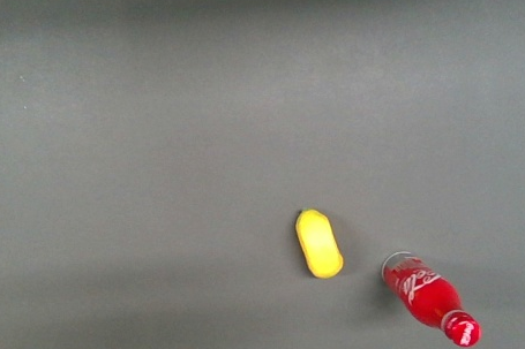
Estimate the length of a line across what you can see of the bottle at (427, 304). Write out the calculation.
Actual size ≈ 5.1 cm
Opposite edges: (416, 319), (447, 281)
Size in the image = √((447 − 416)² + (319 − 281)²) = 49 px
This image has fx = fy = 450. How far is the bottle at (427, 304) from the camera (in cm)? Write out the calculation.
Distance = focal length × actual size / size in the image = 450 × 5.1 / 49 = 46.8 cm
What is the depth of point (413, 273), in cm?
49.5
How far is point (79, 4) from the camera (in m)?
0.519
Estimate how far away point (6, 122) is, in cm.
54.0
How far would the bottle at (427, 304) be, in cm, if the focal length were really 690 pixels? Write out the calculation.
Distance = focal length × actual size / size in the image = 690 × 5.1 / 49 = 71.8 cm
